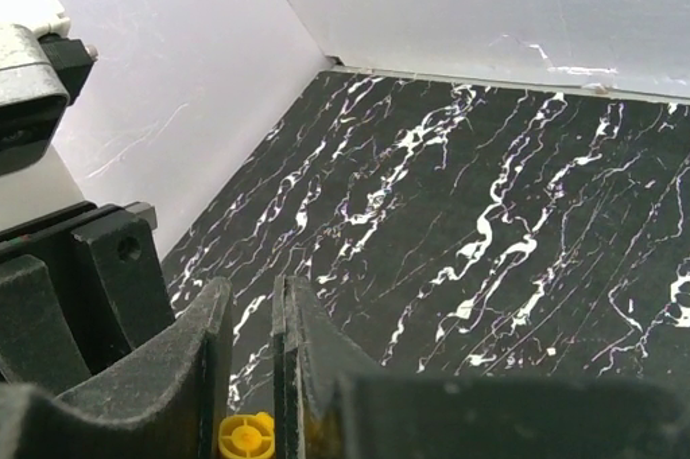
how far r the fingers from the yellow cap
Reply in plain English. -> 2 inches.
